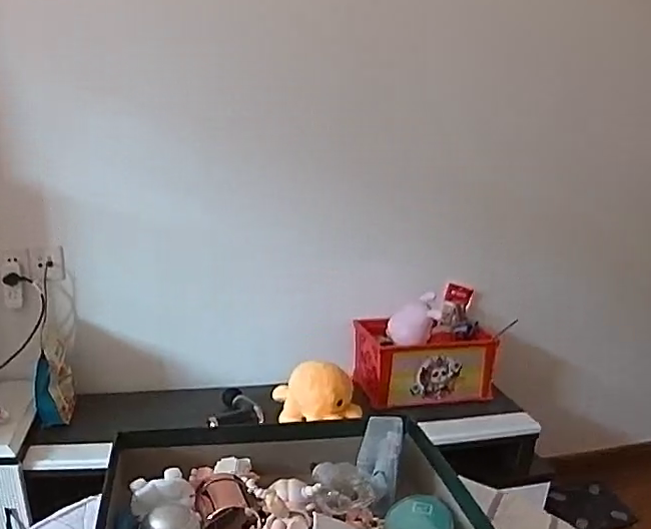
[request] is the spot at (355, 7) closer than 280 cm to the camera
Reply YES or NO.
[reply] YES
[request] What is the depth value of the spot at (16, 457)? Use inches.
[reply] Roughly 42.4 in
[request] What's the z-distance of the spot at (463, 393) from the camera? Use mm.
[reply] Roughly 1489 mm
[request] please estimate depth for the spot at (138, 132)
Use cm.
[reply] Roughly 140.6 cm
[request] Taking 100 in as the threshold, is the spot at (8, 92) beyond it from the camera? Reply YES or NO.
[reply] NO
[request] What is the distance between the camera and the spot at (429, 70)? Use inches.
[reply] Roughly 61.8 in
